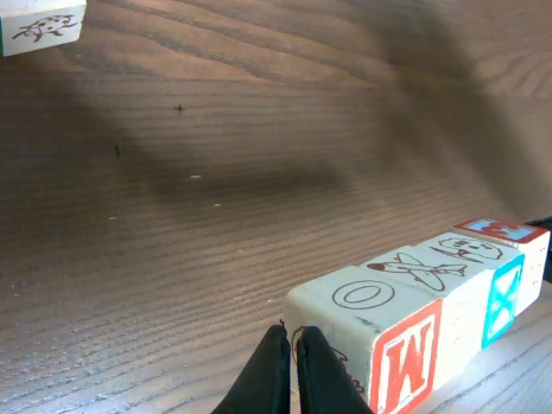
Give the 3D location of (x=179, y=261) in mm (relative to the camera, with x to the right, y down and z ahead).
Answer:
(-46, 26, 186)

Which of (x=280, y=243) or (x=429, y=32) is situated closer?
(x=280, y=243)

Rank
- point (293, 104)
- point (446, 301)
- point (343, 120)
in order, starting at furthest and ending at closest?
1. point (343, 120)
2. point (293, 104)
3. point (446, 301)

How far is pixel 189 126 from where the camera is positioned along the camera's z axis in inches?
7.87

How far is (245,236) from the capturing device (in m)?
0.207

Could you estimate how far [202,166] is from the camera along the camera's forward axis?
0.657 ft

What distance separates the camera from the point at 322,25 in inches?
10.46

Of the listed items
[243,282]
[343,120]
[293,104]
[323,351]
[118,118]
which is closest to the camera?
[323,351]

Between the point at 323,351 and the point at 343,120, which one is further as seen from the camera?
the point at 343,120

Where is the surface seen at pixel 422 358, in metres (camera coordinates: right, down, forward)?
(0.039, 0.040, 0.100)

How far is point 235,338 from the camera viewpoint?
0.641ft

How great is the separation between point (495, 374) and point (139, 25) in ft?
1.202

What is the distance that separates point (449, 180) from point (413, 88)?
84 millimetres

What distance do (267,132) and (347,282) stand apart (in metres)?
0.137

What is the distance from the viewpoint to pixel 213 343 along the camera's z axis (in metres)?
0.189

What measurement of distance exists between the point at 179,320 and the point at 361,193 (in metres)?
0.144

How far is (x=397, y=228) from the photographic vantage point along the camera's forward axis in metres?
0.277

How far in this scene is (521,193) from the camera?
39.6cm

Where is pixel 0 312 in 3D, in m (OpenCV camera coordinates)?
(-0.102, 0.039, 0.147)

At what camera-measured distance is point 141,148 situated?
18.5 cm

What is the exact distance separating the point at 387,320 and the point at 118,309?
12.3 centimetres
